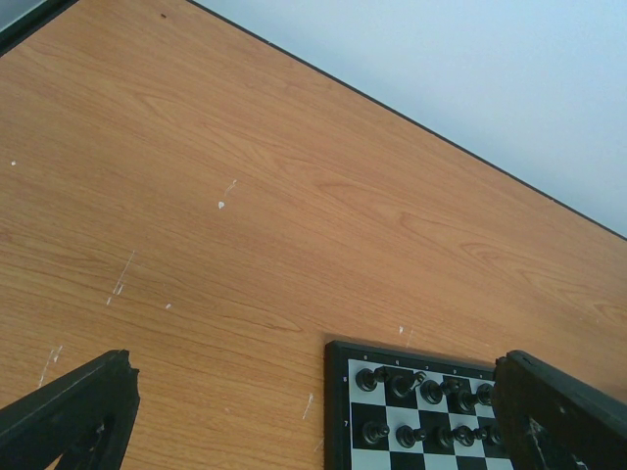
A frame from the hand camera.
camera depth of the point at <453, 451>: 303 millimeters
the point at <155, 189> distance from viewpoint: 330 millimeters
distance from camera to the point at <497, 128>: 605 millimeters
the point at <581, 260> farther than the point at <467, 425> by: 260 millimeters
